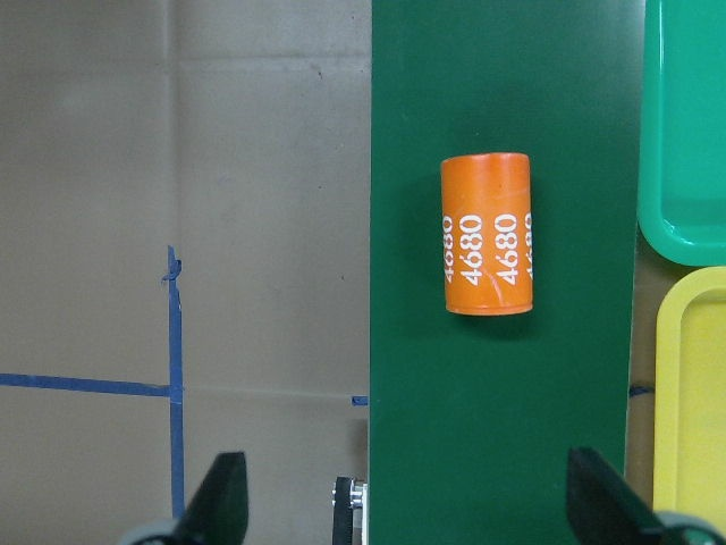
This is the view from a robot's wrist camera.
To aim the arm at the yellow tray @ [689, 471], jog it 0.211 meters right and 0.098 meters down.
The along-axis distance from the fingertips to the yellow tray works out to 0.193 meters.
